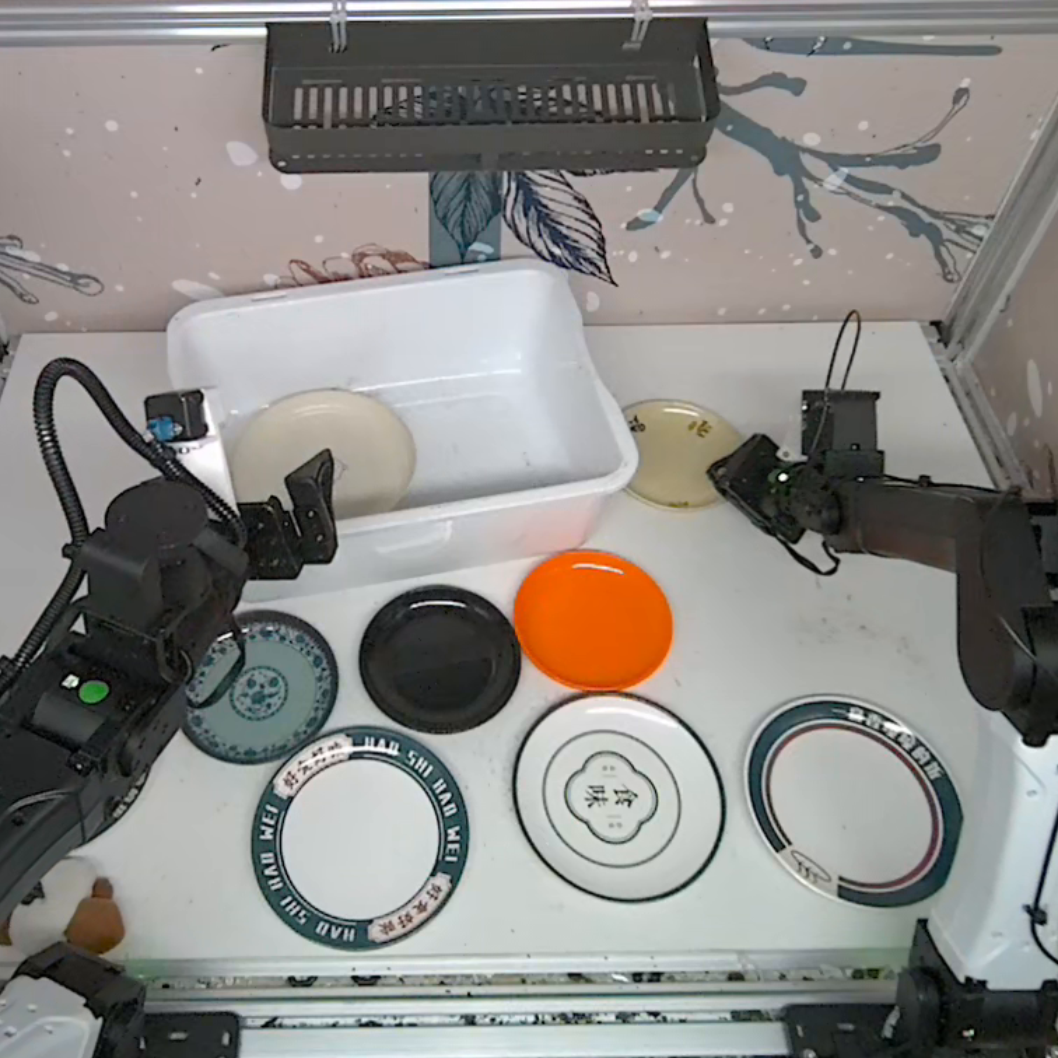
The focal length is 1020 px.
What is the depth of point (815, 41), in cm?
102.5
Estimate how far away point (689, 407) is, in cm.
115.7
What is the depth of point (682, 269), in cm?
123.9
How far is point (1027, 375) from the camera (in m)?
1.16
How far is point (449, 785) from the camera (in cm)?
87.1
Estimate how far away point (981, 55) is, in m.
1.02
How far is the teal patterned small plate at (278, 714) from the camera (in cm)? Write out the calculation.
Physical size: about 13.4 cm
Edge pixels: (214, 757), (341, 672)
Apparent size = sqrt((341 - 214)^2 + (757 - 672)^2) = 153 px
Depth = focal length * physical size / apparent size = 1020 * 13.4 / 153 = 89.3 cm
